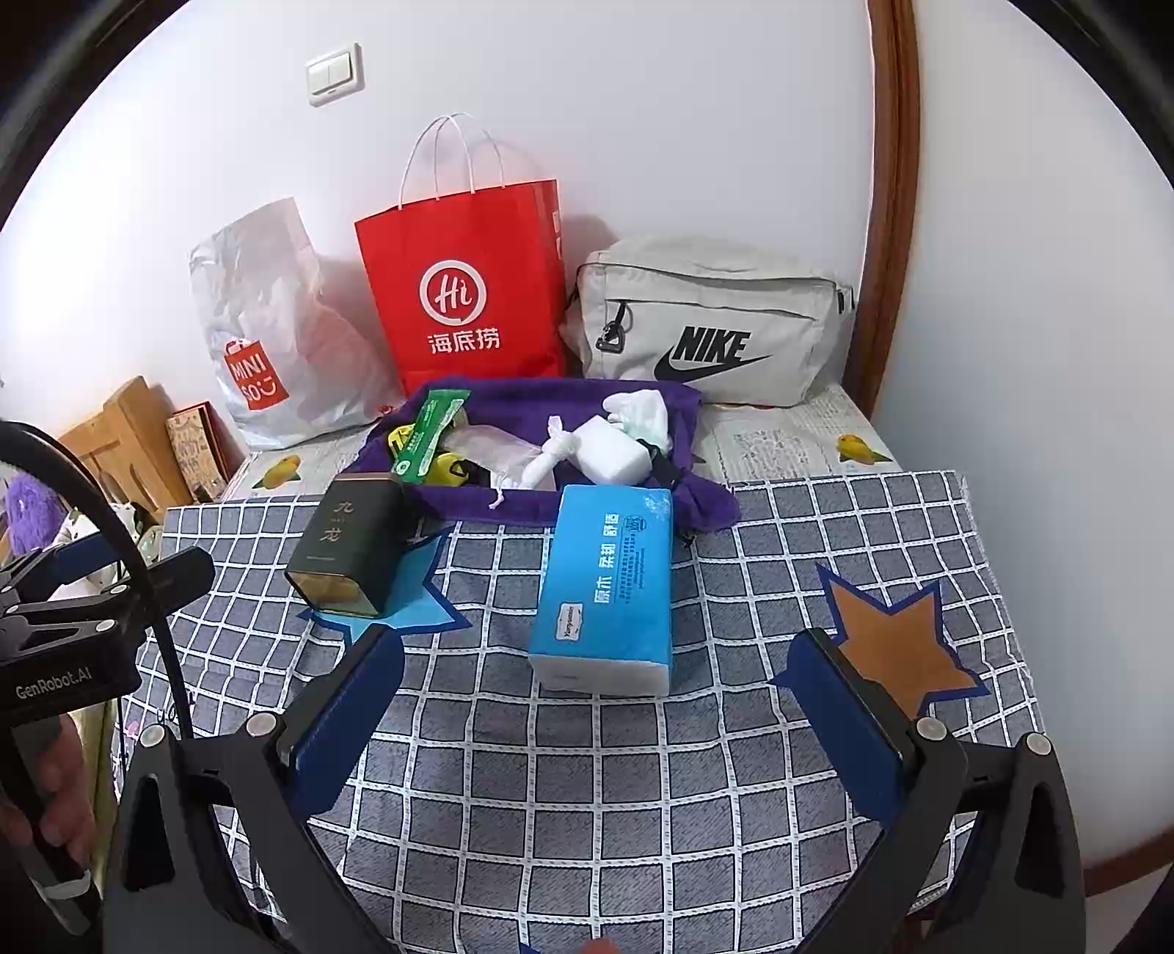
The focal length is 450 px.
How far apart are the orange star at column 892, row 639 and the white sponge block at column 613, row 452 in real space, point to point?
30.1 centimetres
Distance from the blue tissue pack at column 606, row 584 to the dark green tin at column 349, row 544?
21.1 centimetres
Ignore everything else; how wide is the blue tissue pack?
8.8 centimetres
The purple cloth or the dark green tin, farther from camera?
the purple cloth
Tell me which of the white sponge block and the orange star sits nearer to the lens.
the orange star
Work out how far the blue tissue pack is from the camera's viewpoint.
29.6 centimetres
